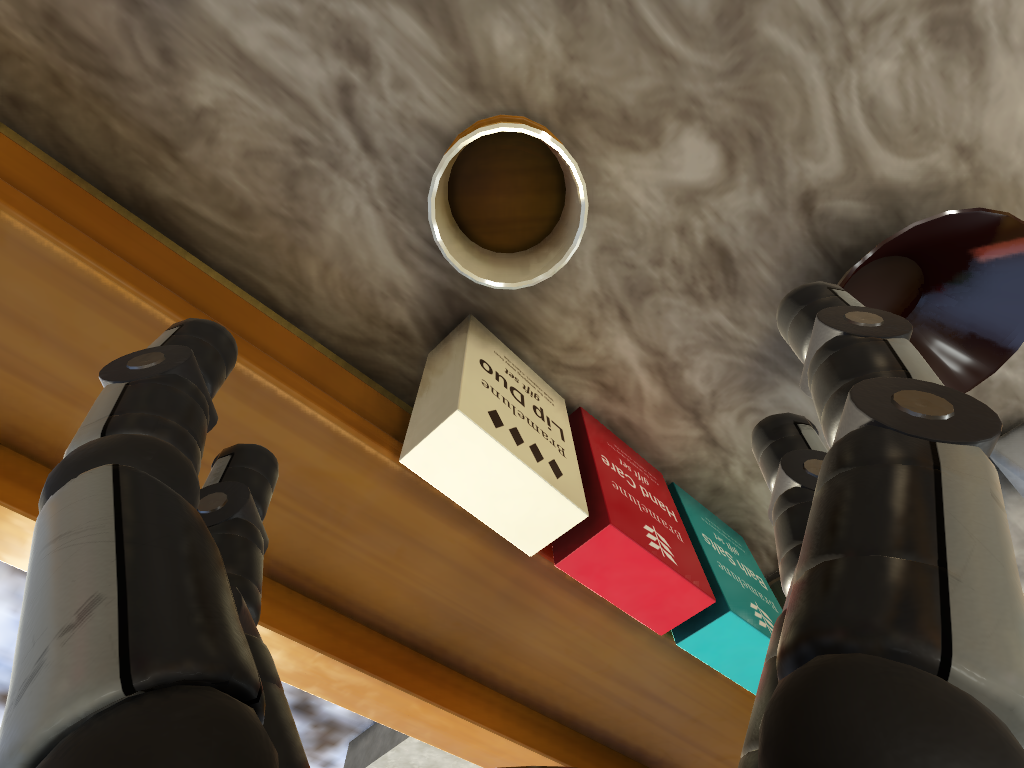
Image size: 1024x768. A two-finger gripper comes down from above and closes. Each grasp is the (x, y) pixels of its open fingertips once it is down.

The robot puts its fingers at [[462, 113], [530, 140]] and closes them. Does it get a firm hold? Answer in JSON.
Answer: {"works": false, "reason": "finger_hits_object"}

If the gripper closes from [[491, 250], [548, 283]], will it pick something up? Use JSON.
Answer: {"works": false, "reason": "slips"}

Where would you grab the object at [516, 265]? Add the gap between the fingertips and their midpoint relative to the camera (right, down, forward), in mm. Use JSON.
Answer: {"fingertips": [[436, 255], [567, 267]], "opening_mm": 87, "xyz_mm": [-6, -80, 340]}

